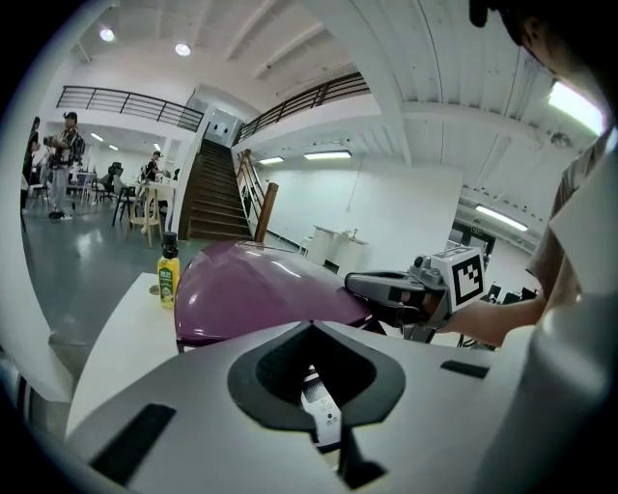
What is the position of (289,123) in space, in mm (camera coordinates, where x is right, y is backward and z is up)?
(-385, -2394, 2548)

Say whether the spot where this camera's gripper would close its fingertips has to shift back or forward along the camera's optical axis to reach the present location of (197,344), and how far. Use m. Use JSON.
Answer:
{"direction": "back", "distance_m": 0.025}

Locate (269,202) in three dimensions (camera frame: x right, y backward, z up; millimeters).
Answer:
(-720, -2614, 895)

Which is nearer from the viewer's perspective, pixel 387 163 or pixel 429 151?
pixel 429 151

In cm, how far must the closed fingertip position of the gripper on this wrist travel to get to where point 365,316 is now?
8.7

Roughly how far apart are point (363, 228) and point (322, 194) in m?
1.34

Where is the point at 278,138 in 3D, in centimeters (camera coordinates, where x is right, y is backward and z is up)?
(-65.4, -272.4, 246.0)

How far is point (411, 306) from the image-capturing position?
0.16 m

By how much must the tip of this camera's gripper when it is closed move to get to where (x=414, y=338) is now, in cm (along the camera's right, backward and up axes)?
(14.6, -5.4, -7.6)

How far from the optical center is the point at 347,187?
116.78 inches

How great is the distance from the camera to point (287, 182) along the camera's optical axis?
4.16 meters

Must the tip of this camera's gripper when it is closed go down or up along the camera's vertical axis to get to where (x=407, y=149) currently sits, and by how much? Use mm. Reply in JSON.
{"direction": "up", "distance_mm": 1619}

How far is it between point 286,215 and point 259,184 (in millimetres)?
1329

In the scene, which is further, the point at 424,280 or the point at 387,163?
the point at 387,163

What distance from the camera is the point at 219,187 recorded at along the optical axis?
304.4 centimetres

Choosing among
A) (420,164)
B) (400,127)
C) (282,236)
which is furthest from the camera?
(282,236)

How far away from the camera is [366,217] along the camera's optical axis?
270.5 cm

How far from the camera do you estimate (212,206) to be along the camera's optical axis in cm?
258.4

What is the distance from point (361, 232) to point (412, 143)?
183.7cm

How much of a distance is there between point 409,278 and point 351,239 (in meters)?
2.37

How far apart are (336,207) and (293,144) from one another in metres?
1.95

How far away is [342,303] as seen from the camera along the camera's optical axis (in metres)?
0.17

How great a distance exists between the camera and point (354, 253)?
2.44 m

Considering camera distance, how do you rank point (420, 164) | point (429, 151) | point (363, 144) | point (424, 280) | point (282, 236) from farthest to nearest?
1. point (282, 236)
2. point (363, 144)
3. point (420, 164)
4. point (429, 151)
5. point (424, 280)

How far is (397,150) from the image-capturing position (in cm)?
217.4

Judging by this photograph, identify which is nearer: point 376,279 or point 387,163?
point 376,279

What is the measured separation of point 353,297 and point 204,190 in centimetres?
365.3
